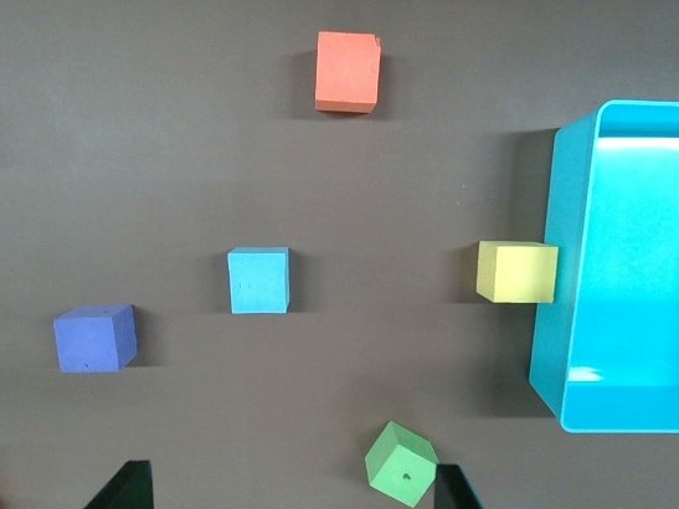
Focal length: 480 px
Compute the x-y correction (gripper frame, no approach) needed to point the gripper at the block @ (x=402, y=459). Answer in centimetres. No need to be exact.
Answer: right 10 centimetres, down 16 centimetres
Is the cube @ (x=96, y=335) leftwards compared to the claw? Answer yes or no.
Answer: yes
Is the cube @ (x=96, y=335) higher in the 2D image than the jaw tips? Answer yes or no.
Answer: yes
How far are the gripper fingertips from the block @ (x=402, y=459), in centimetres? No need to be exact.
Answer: 41 centimetres
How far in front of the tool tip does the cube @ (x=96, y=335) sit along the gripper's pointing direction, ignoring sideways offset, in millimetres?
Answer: 340 millimetres
